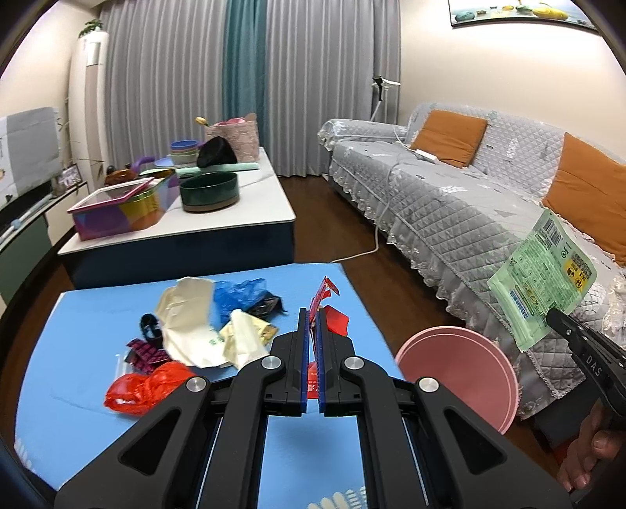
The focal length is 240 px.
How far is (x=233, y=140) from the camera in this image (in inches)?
32.33

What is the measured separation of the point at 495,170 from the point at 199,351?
1499mm

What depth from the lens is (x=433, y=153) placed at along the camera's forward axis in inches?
49.65

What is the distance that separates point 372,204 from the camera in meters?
1.187

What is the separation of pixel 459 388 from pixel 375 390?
0.509 meters

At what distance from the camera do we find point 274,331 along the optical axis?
0.318 m

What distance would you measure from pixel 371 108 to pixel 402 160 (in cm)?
139.9

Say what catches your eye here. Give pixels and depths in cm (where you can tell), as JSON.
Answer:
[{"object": "white cable", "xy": [376, 243]}, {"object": "blue bag", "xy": [239, 294], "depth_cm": 33.8}, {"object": "white coffee table", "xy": [219, 219], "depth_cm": 44.3}, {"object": "blue table", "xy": [78, 313]}, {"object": "red snack wrapper", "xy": [327, 292]}, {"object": "basin", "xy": [458, 368], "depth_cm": 39.5}]

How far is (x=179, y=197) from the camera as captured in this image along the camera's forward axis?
1.889 feet

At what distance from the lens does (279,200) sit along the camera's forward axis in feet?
1.758

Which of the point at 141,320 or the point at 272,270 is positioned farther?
the point at 272,270

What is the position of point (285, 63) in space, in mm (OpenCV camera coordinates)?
(-255, -1708, 1634)

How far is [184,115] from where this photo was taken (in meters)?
1.647

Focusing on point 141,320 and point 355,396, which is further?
point 141,320

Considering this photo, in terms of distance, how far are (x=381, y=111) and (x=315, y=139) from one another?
0.705m

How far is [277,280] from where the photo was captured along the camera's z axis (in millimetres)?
447

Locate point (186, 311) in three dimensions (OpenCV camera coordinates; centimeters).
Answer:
(-16.9, 7.5, 28.5)

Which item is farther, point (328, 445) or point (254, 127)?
point (254, 127)
